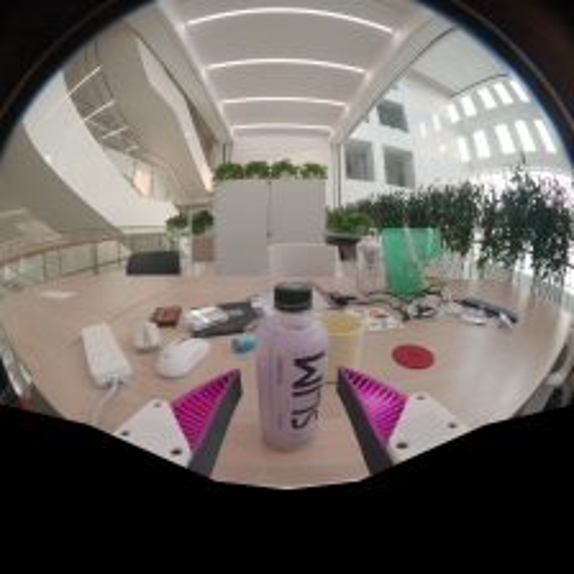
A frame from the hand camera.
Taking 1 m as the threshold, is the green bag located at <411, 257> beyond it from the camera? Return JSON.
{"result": false}
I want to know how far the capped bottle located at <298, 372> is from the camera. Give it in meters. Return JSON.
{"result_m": 0.16}
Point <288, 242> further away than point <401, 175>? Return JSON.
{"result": false}
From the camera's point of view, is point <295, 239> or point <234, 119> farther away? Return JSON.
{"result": "point <234, 119>"}
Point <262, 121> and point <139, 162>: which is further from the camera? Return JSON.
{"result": "point <262, 121>"}
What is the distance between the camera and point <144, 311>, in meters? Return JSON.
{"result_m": 0.58}
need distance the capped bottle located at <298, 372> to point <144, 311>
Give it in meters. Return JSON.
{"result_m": 0.61}
